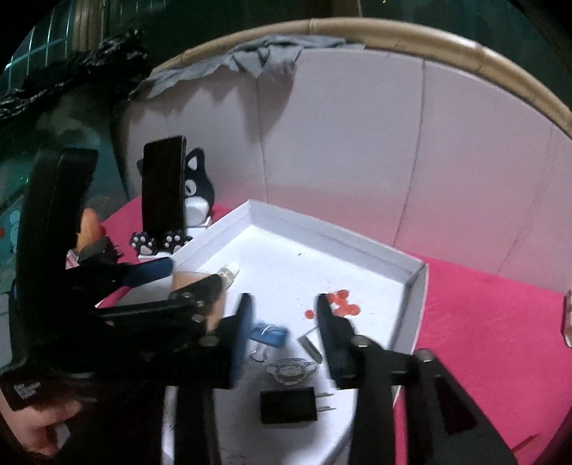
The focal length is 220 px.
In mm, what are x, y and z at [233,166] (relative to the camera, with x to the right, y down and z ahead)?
(-77, -115, 317)

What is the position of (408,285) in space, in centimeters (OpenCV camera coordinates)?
(14.8, 5.2, 22.8)

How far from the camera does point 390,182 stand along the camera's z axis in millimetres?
236

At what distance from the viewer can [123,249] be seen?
302 mm

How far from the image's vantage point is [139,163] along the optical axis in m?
0.270

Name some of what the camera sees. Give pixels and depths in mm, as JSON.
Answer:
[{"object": "white backboard", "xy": [357, 142], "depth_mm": 226}, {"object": "blue clip", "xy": [270, 334], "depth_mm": 188}, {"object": "black plug adapter", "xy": [289, 404], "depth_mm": 131}, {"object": "tray", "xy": [332, 229], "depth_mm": 259}]

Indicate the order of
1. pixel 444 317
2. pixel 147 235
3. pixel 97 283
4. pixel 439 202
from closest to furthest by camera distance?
pixel 97 283
pixel 444 317
pixel 439 202
pixel 147 235

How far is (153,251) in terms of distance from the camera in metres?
0.269

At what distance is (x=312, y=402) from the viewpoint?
0.427ft

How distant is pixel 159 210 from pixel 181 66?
247 mm

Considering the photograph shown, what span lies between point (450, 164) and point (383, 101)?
0.104m

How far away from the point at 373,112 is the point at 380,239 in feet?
0.559

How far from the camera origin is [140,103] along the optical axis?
0.990ft

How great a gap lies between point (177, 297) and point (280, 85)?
24.9 centimetres

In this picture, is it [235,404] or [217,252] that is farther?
[217,252]

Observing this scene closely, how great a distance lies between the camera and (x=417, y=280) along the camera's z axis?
0.212 metres

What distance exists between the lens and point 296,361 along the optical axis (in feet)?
0.552

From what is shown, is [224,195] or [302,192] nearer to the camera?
[302,192]
